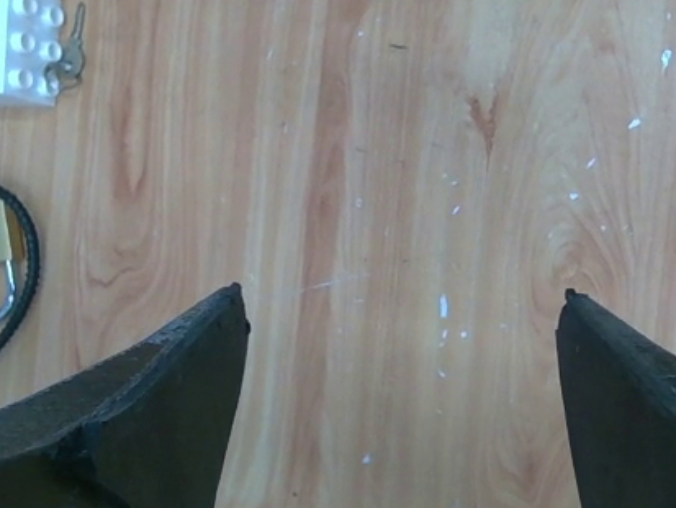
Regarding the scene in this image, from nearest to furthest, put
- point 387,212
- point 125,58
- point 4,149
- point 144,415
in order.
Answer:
1. point 144,415
2. point 387,212
3. point 125,58
4. point 4,149

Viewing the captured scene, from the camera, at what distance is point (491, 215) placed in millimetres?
271

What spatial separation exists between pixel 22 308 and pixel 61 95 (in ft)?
0.325

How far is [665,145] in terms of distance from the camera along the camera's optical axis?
248 millimetres

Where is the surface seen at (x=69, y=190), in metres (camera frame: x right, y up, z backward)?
(-0.122, 0.029, -0.338)

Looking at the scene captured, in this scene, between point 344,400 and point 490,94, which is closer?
point 490,94

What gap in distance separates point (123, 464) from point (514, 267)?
20.6 centimetres

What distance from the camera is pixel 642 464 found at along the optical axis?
9.4cm

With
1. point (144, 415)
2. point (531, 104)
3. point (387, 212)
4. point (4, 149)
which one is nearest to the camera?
point (144, 415)

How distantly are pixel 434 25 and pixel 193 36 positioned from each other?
0.354ft

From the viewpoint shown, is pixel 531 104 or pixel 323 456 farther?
pixel 323 456

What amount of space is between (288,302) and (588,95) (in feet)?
0.480

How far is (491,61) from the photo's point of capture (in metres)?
0.269

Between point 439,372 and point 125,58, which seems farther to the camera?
point 125,58

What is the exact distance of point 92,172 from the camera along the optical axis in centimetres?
33.3

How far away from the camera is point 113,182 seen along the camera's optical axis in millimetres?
330

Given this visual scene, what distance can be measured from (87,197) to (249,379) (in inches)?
4.45

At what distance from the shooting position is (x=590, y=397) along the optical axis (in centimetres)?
12.0

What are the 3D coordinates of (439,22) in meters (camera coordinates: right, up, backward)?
(0.041, 0.092, -0.276)

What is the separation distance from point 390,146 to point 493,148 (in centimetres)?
4.2

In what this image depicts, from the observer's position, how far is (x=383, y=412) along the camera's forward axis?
0.289 m

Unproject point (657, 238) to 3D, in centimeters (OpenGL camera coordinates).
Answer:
(11.8, 0.6, -25.0)

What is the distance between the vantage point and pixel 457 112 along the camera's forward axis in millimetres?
275
